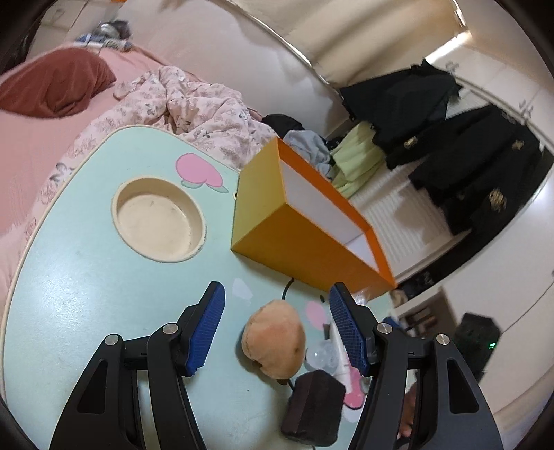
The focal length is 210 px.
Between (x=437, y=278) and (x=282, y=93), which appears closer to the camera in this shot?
(x=437, y=278)

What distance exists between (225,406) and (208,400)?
0.038 ft

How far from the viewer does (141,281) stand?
0.11 meters

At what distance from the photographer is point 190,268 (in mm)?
140

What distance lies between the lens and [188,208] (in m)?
0.18

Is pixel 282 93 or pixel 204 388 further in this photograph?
pixel 282 93

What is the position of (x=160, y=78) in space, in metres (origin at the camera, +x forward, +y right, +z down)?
(0.624, -0.486, -0.648)

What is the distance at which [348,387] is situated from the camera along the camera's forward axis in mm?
154

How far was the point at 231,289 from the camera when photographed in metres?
0.16

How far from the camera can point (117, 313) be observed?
0.09 m

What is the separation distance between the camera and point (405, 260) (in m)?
0.83

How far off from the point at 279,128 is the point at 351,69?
0.68 m

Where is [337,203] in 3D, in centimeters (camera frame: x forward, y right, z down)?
(31.6, 9.4, -4.5)

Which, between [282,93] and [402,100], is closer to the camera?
[402,100]

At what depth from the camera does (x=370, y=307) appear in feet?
1.10

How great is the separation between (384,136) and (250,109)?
35.01 inches

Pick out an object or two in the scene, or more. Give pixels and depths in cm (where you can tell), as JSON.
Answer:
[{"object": "dark block", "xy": [313, 412], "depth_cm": 10.5}, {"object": "pink quilt", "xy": [194, 100], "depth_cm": 56.0}, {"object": "tan plush toy", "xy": [274, 341], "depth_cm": 11.8}, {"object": "orange box", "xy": [305, 239], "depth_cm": 17.7}, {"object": "pale green table", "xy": [87, 294]}]

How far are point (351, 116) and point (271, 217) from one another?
141.8 cm
